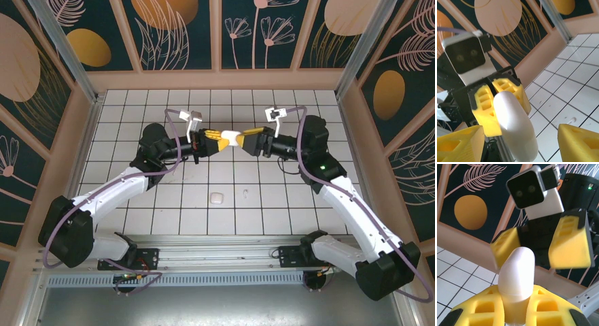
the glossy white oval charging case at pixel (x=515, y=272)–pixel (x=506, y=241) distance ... 8 centimeters
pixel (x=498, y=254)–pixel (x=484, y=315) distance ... 8 centimeters
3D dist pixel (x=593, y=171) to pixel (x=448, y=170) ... 66 centimeters
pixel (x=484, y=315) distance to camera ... 6 centimeters
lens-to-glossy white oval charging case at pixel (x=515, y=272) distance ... 7 centimeters
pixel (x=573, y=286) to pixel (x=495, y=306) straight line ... 80 centimeters
